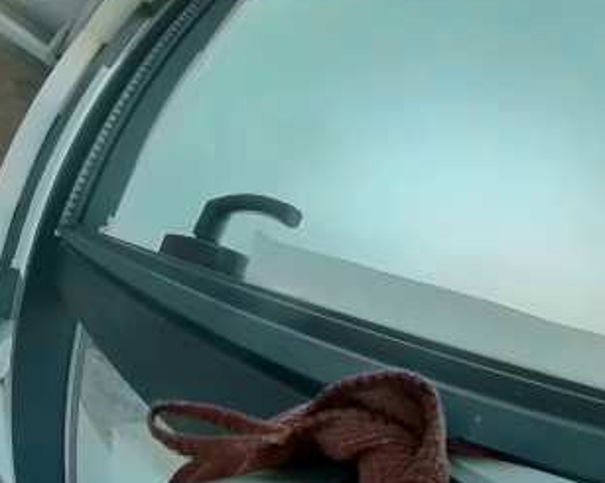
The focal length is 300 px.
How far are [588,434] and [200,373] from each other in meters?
0.194

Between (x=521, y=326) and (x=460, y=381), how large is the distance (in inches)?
3.12

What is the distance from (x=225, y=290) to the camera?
194mm

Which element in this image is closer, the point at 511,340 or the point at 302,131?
the point at 511,340

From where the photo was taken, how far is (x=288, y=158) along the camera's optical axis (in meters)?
0.301

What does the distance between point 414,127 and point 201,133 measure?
0.317 meters

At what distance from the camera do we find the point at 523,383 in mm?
79

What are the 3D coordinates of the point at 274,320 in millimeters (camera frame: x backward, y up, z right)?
(-157, -41, -16)

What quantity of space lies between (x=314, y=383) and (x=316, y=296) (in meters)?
0.110

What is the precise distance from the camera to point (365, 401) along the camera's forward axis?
80 millimetres

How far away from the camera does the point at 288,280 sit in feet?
0.803

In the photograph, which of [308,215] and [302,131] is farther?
[302,131]

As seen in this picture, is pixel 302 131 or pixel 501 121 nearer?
pixel 501 121

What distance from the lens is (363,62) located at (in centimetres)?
30.0

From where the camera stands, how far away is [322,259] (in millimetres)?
234

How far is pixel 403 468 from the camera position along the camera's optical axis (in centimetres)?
6.4

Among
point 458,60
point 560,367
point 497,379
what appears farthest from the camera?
point 458,60

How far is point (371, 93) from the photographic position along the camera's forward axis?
27.3 centimetres

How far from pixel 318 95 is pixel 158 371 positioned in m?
0.291

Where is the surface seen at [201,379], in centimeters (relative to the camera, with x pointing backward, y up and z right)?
(-16.9, -7.8, -6.3)

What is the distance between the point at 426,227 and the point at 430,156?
0.196ft

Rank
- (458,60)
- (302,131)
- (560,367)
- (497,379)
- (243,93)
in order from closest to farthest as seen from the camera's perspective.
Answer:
(497,379), (560,367), (458,60), (302,131), (243,93)

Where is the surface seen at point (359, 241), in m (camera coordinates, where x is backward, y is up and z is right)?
(-0.220, 0.001, 0.042)
